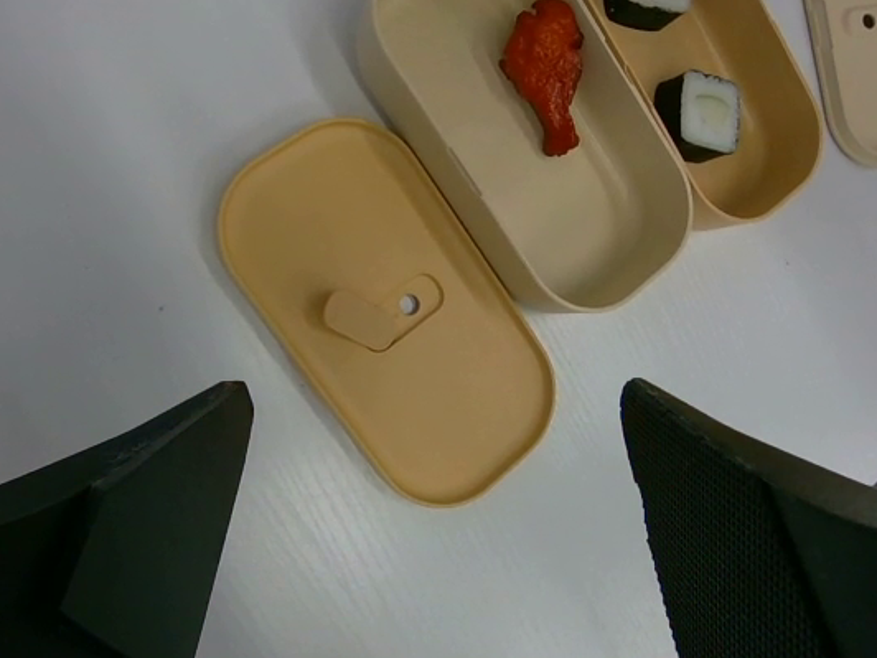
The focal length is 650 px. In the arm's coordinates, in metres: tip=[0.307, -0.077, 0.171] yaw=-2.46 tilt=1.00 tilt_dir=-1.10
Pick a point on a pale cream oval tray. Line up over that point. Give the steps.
Pale cream oval tray: at (607, 206)
Spot straight below the gripper: (329, 387)
Gap right in the image: about 0.149 m
Gap up in the image: about 0.095 m
Image right, in the arm's axes = (cos(yaw), sin(yaw)) = (cos(-2.46), sin(-2.46)) = (-0.777, -0.630)
Image up, in the arm's axes = (-sin(yaw), cos(yaw)) = (0.630, -0.777)
Move = gap right * image right + gap up * image up = 0.149 * (-0.777, -0.630) + 0.095 * (0.630, -0.777) = (-0.056, -0.168) m
Target = tip + move = (0.307, -0.077) + (-0.056, -0.168) = (0.251, -0.245) m
Length of the move = sqrt((-0.056)^2 + (-0.168)^2) = 0.177 m
Lined up before moving (within 0.02 m)? 0.177 >= 0.02, so no
